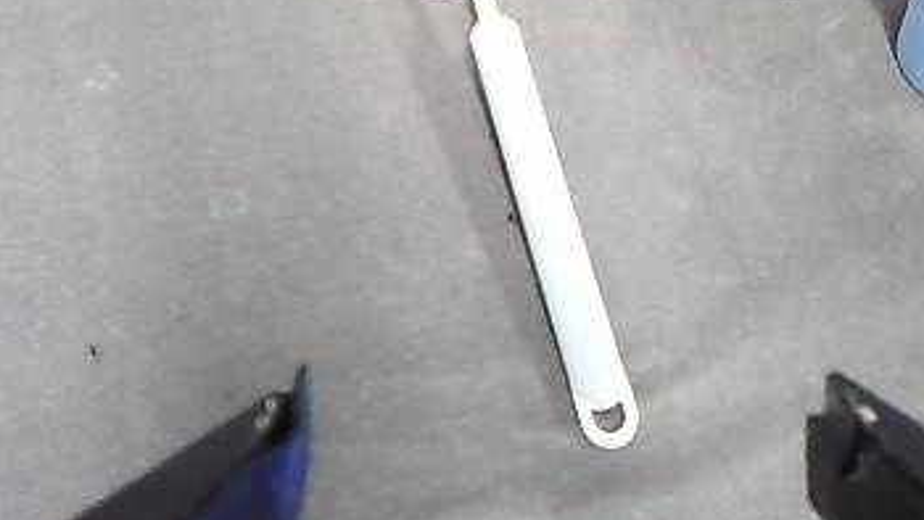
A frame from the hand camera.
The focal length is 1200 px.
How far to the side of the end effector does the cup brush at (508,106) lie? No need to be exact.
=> Left by 0.02 meters
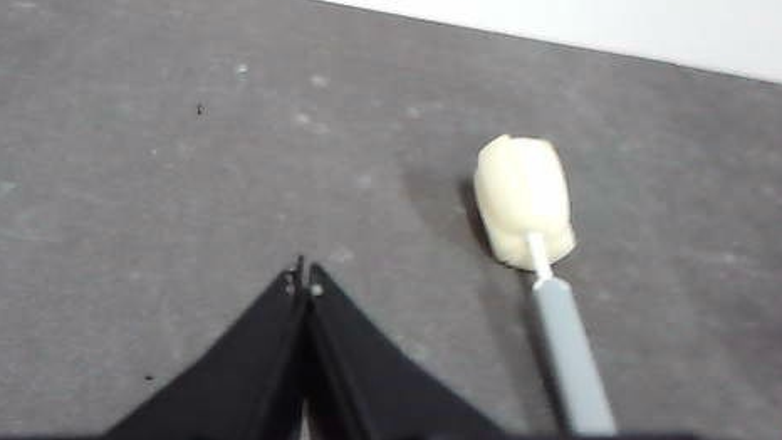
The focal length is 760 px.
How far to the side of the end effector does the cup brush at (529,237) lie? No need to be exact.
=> Right by 0.13 meters
